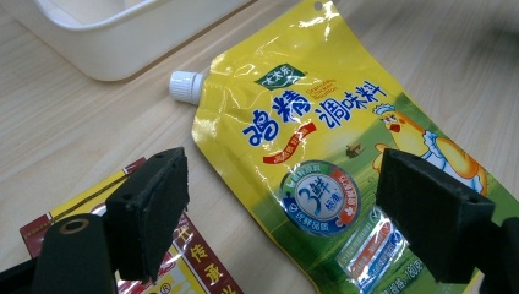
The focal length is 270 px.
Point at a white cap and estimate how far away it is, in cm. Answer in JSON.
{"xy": [186, 81], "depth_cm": 17.2}
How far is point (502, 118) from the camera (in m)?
0.21
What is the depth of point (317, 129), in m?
0.16
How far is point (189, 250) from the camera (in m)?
0.12
